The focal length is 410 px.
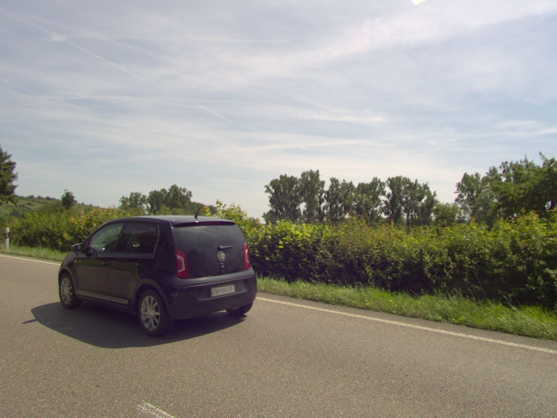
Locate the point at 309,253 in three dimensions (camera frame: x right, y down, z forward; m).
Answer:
(0.33, 0.47, 4.46)

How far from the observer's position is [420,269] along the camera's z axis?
8385 millimetres

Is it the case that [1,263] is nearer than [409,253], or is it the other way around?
[409,253]

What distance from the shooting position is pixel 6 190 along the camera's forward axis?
46.9 feet

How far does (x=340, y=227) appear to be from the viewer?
11.5 metres

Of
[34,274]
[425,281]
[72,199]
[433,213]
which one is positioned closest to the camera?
[425,281]

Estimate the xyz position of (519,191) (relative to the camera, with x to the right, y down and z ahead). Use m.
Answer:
(13.82, -0.94, 23.89)

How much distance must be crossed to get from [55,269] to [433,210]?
86.1ft

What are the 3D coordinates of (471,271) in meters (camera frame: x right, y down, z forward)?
(3.59, 1.12, 7.72)

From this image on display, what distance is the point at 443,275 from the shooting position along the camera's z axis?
26.7ft

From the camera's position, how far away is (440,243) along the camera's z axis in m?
8.61

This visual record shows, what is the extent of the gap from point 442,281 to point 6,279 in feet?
31.9

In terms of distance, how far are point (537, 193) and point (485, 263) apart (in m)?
20.4

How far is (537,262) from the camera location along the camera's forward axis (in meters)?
6.95

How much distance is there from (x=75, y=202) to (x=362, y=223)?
198ft

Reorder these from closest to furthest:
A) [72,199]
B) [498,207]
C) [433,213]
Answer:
1. [498,207]
2. [433,213]
3. [72,199]

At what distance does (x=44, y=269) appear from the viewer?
38.1 feet

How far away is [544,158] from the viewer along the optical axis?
78.0 feet

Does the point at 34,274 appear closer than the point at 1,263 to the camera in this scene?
Yes

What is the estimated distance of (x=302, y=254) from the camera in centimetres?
449

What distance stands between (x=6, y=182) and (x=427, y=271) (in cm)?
1412

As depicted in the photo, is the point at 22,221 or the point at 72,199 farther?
the point at 72,199

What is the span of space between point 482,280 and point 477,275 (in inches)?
5.3
